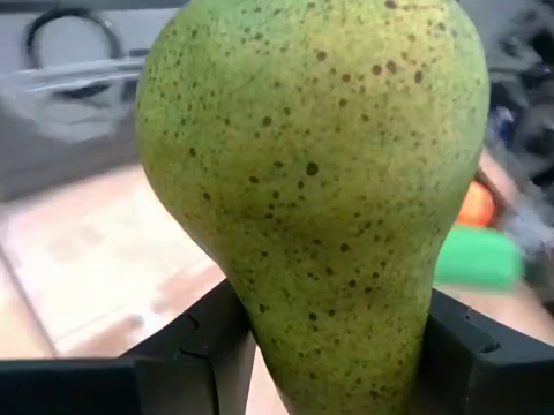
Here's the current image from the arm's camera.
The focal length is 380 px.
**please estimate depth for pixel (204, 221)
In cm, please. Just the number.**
6.6

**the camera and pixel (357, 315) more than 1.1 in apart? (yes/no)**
Yes

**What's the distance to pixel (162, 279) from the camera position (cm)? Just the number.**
26.9

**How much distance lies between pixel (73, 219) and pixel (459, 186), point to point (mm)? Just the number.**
260

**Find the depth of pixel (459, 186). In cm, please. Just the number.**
6.2

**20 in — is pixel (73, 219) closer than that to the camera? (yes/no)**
Yes

